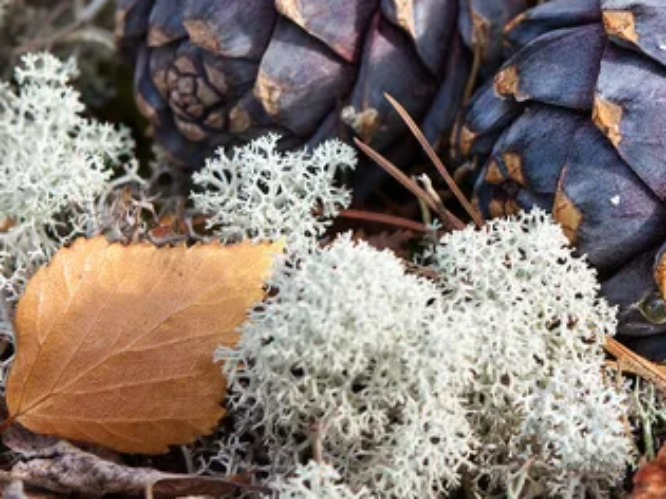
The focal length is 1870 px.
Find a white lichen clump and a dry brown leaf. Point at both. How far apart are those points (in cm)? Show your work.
White lichen clump: at (535, 358), depth ≈ 20.4 cm
Dry brown leaf: at (132, 341), depth ≈ 20.1 cm
Difference across the image ≈ 4.3 cm
Depth difference = 20.4 - 20.1 = 0.3 cm
Straight-line distance = √(difference across the image² + depth difference²) = √(4.3² + 0.3²) = 4.3 cm
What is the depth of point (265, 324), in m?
0.19
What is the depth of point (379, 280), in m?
0.19
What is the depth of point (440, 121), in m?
0.23
